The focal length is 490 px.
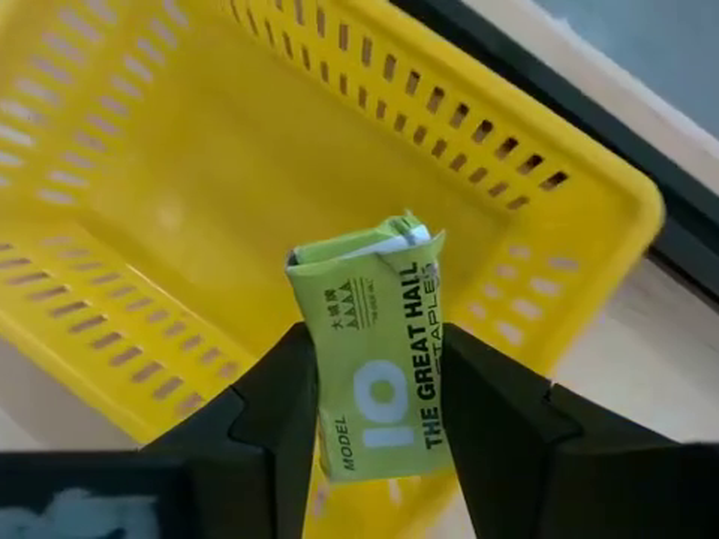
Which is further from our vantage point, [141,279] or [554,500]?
[141,279]

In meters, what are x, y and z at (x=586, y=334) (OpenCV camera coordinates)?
(0.073, 0.021, 0.160)

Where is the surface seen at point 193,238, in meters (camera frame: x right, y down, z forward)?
(-0.055, -0.010, 0.160)

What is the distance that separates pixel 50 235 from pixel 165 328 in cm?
4.6

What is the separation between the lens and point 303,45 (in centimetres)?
13.7

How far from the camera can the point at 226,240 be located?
0.159 metres

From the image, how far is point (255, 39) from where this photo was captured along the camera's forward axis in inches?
5.96

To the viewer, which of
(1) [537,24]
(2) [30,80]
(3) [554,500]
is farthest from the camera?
(1) [537,24]

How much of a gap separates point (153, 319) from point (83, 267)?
27 millimetres

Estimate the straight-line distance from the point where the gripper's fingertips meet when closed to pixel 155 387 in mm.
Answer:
62

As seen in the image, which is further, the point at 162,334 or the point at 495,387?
the point at 162,334

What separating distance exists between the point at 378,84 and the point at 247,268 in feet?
0.233

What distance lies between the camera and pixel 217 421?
6.4 cm

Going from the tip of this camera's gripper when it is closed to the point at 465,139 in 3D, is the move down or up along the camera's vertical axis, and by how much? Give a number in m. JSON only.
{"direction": "up", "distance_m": 0.051}

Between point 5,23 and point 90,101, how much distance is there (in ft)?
0.112

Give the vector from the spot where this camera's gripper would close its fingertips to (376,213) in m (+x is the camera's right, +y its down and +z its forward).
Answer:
(-0.001, -0.036, 0.048)

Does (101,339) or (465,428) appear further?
(101,339)

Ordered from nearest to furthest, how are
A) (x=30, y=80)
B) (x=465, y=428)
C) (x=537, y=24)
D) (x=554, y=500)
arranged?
(x=554, y=500)
(x=465, y=428)
(x=30, y=80)
(x=537, y=24)

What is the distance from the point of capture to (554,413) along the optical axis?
6.8 cm

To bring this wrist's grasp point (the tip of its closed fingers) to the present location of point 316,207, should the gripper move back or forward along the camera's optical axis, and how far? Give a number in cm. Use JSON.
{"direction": "forward", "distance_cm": 4.8}

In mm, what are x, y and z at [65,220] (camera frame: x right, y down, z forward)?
(-96, -16, 155)

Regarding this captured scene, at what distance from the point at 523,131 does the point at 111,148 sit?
0.418 feet

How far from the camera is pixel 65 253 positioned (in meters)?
0.145

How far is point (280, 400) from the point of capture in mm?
70

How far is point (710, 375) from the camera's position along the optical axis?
15.9cm

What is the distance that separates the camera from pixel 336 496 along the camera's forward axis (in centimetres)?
12.2

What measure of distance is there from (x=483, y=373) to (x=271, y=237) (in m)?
0.096
